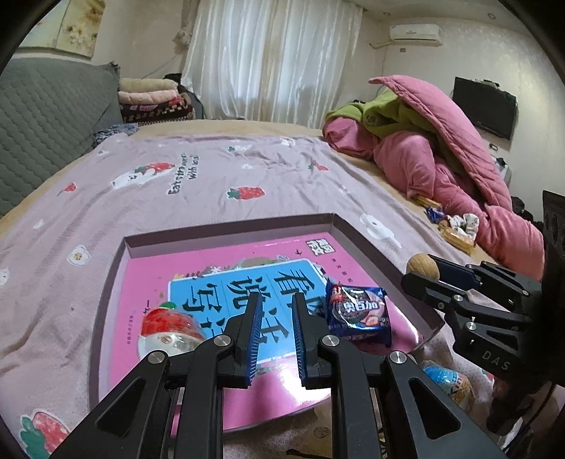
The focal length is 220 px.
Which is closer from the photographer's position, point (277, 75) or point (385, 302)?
point (385, 302)

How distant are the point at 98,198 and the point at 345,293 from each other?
0.463m

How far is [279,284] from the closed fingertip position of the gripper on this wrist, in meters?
0.102

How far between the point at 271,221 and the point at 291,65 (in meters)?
2.809

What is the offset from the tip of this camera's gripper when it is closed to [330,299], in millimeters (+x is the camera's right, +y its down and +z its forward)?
(46, 17, 58)

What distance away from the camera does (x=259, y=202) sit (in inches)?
15.62

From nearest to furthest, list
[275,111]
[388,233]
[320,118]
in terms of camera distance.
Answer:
[388,233]
[275,111]
[320,118]

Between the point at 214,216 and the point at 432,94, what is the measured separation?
817 mm

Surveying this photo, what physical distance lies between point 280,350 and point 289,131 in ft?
3.960

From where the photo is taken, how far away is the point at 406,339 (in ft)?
0.573

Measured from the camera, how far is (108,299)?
15.8 cm

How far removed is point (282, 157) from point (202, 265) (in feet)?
1.594

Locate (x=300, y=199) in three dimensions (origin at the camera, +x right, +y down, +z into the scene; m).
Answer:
(0.043, -0.085, 0.431)

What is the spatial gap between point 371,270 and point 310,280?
0.269 feet

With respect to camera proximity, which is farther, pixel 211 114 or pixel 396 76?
pixel 211 114

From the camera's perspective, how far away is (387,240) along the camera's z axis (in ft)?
1.074

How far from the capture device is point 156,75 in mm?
1614

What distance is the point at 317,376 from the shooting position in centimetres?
6.5

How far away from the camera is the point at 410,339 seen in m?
0.174

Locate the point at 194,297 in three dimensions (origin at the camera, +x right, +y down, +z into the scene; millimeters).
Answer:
(-86, 56, 205)

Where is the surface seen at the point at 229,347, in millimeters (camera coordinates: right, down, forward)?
(-20, 41, 77)

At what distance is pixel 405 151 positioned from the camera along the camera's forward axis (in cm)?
55.1

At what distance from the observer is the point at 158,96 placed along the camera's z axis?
4.040ft

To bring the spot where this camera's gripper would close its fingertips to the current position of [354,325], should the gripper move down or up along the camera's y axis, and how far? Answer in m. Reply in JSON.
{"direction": "down", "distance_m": 0.035}

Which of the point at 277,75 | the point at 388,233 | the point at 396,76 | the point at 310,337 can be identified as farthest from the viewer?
the point at 277,75

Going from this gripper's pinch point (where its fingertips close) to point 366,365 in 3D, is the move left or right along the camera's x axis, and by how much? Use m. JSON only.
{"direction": "right", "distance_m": 0.032}

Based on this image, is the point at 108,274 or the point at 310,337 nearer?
the point at 310,337
